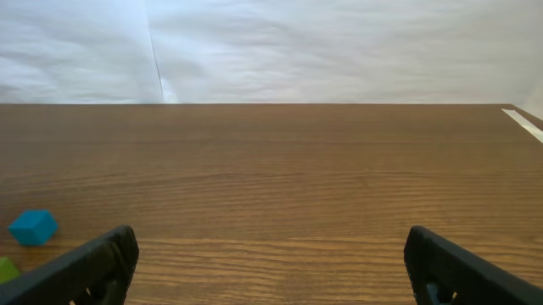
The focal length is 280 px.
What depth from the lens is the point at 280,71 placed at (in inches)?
23.49

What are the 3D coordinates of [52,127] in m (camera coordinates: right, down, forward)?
(-0.425, -0.055, 0.537)

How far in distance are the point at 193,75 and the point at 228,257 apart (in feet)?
1.428

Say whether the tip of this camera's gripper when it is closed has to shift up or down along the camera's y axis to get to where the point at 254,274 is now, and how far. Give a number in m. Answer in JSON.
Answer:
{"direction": "down", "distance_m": 0.087}

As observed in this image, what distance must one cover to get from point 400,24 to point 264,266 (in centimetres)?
52.4

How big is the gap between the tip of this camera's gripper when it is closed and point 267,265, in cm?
20.2

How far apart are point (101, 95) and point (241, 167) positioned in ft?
1.382

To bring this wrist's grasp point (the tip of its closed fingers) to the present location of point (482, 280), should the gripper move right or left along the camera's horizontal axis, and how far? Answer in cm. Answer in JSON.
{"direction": "right", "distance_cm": 4.9}

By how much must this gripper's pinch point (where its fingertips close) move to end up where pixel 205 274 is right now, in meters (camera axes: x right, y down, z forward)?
(-0.064, 0.088, 0.176)

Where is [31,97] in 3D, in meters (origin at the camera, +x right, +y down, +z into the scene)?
(-0.544, -0.132, 0.629)

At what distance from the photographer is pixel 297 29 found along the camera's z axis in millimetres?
547

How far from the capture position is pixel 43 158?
17.60 inches

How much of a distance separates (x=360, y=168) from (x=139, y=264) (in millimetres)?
321

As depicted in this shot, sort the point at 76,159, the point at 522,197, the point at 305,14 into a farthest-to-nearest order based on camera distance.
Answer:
the point at 305,14 → the point at 76,159 → the point at 522,197

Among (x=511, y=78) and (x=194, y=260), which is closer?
(x=194, y=260)

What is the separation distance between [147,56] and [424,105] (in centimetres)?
62.1

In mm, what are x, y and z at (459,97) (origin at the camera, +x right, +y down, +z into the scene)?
(436, -135, 635)

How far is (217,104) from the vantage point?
631 mm

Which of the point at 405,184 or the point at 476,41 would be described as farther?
the point at 476,41

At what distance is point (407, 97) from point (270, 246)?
512 millimetres

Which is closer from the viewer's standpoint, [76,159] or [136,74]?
[76,159]

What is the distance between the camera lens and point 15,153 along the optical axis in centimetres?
45.9

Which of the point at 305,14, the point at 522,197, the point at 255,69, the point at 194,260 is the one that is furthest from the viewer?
the point at 255,69

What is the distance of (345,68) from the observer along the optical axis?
23.35 inches

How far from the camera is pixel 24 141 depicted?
0.490m

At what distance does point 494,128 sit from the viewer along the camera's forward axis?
53.9 centimetres

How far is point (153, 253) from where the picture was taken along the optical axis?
29.5 cm
